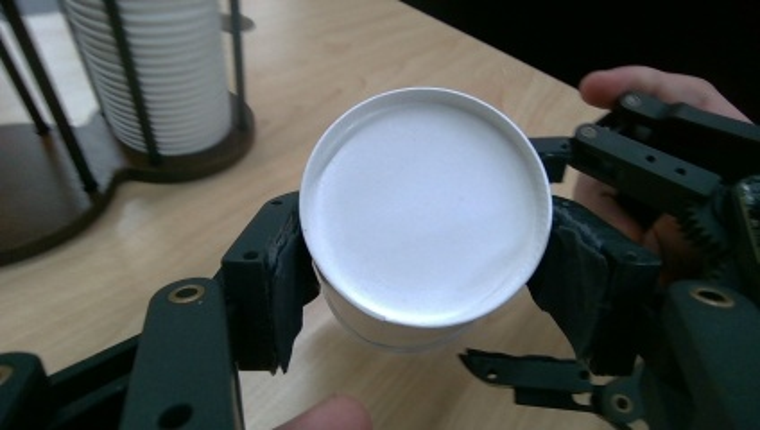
A grasp on the white paper cup @ (425, 192) requires a jaw opening of about 6 centimeters.
